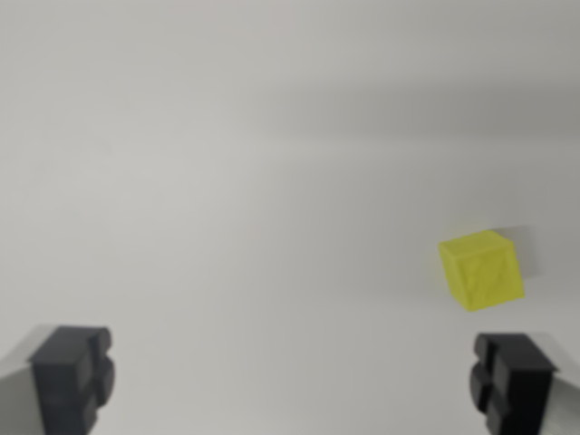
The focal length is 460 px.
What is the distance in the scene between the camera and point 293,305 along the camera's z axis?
48.5cm

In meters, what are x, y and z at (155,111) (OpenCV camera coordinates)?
(-0.138, -0.106, 0.451)

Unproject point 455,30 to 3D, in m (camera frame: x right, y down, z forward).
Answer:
(0.146, -0.174, 0.426)

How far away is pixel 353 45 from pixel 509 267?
0.825 ft

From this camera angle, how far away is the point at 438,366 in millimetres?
494

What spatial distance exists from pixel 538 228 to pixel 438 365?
0.576ft

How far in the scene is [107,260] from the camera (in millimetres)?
482

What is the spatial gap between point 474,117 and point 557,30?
10.4cm

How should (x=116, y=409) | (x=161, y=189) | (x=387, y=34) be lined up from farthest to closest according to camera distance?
(x=116, y=409), (x=161, y=189), (x=387, y=34)

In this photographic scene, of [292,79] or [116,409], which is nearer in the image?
[292,79]

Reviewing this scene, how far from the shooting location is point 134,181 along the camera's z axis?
18.28 inches

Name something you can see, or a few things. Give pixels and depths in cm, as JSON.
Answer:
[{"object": "small yellow cube", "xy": [483, 269], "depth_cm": 42.2}]

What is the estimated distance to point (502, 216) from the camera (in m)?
0.459

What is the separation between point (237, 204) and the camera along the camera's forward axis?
46.6cm

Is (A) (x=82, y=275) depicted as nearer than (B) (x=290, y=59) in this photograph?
No

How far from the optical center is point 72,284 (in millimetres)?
488

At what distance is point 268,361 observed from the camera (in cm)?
49.9

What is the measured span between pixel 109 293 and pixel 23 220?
114mm
